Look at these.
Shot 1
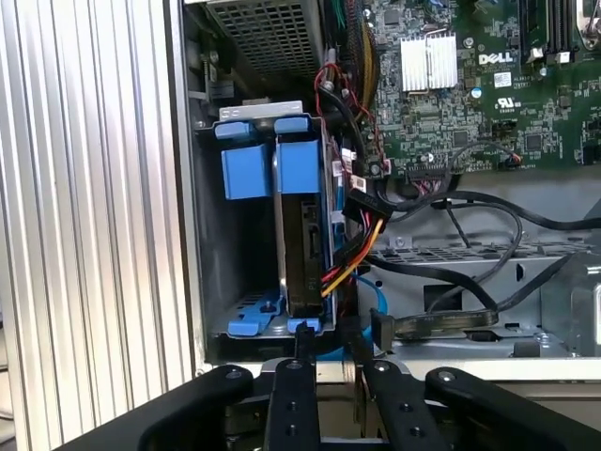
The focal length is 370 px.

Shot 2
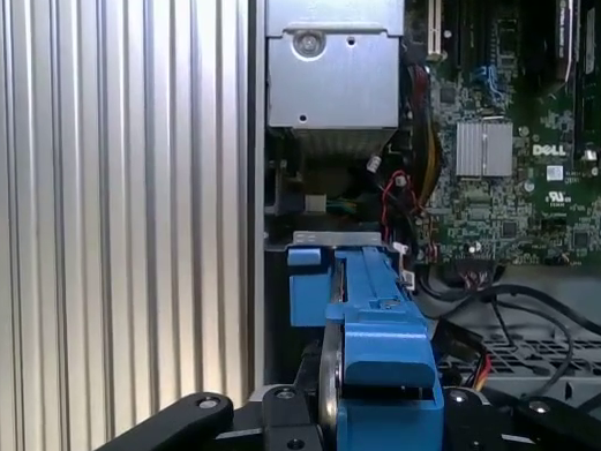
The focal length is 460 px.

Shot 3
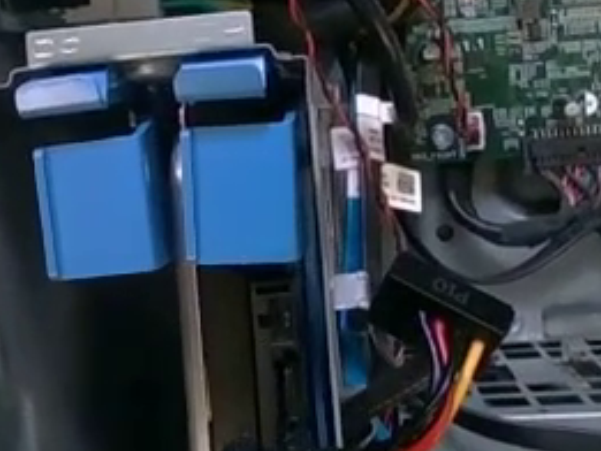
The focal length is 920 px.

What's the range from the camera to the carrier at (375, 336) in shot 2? 10cm
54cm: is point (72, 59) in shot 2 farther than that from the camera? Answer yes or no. no
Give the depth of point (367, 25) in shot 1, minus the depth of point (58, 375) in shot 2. -15cm
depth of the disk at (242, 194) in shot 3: 17cm
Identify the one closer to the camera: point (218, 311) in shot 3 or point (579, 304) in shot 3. point (218, 311) in shot 3
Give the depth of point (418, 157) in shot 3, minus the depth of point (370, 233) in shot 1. 12cm
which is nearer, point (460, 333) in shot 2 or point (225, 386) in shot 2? point (460, 333) in shot 2
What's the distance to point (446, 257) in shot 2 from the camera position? 36cm
